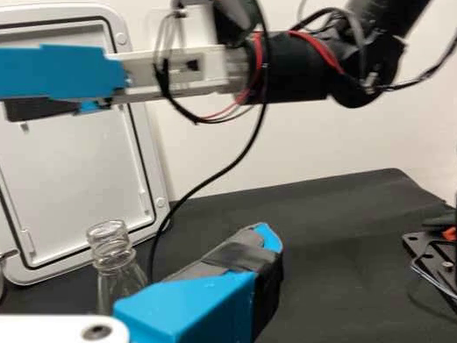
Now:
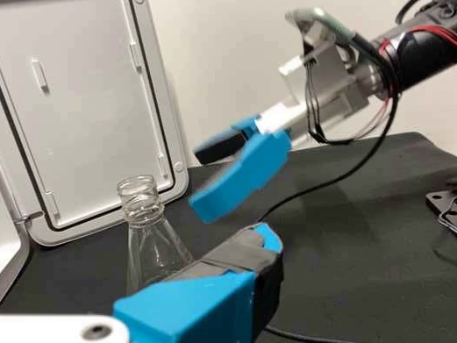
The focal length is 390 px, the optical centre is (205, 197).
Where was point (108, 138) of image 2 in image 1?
[88, 175]
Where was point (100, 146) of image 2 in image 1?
[80, 183]
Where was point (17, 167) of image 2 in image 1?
out of view
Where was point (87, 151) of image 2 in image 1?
[66, 188]
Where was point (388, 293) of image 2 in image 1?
[361, 342]
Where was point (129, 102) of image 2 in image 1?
[110, 139]
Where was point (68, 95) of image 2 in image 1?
[48, 133]
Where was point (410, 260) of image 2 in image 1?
[384, 307]
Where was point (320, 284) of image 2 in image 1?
[295, 332]
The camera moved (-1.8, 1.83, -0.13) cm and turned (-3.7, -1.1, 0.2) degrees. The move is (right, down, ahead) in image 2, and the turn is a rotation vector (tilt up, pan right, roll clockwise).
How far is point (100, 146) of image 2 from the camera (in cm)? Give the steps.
Match in image 1: (80, 183)
Lens distortion: small
Without the rotation = (80, 183) rotated by (3.7, 1.1, -0.2) degrees = (88, 158)
Parallax in x = 88 - 100 = -12 px
Pixels from centre = 88 - 205 = -117 px
Depth = (focal length · move right - pixels from centre · move ahead) / parallax = (390 · (-1.8) - (-117) · (-0.13)) / (-12) = (-702 - 15.21) / (-12) = -717.21 / (-12) = 59.8 cm
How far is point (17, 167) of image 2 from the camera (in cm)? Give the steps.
Match in image 1: out of view, so can't triangulate
Depth ≈ 53.4 cm
